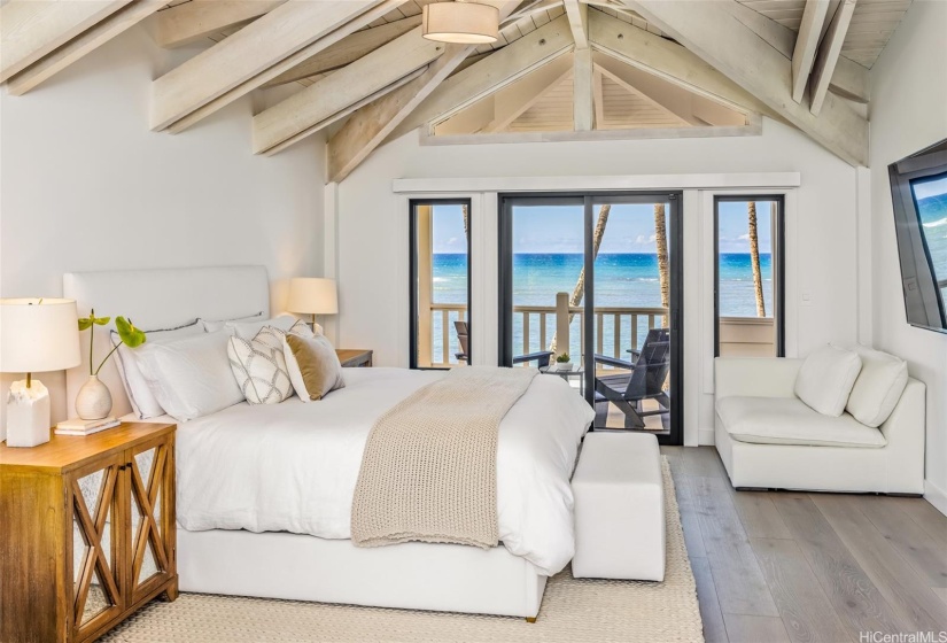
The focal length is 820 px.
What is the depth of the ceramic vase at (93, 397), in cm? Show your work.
Edges: (93, 375), (93, 420)
Actual size ≈ 17.3 cm
Apparent size = 420 - 375 = 45 px
Depth = focal length × actual size / apparent size = 820 × 17.3 / 45 = 315.2 cm
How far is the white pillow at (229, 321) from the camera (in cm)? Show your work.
Edges: (202, 326), (266, 317)
Actual size ≈ 33.1 cm
Apparent size = √((266 - 202)² + (326 - 317)²) = 65 px
Depth = focal length × actual size / apparent size = 820 × 33.1 / 65 = 417.6 cm
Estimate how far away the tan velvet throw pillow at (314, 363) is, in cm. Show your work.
Edges: (312, 334), (311, 401)
Actual size ≈ 32.0 cm
Apparent size = √((312 - 311)² + (401 - 334)²) = 67 px
Depth = focal length × actual size / apparent size = 820 × 32.0 / 67 = 391.6 cm
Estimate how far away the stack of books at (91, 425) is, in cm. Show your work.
Edges: (54, 428), (119, 425)
Actual size ≈ 23.8 cm
Apparent size = √((119 - 54)² + (428 - 425)²) = 65 px
Depth = focal length × actual size / apparent size = 820 × 23.8 / 65 = 300.2 cm
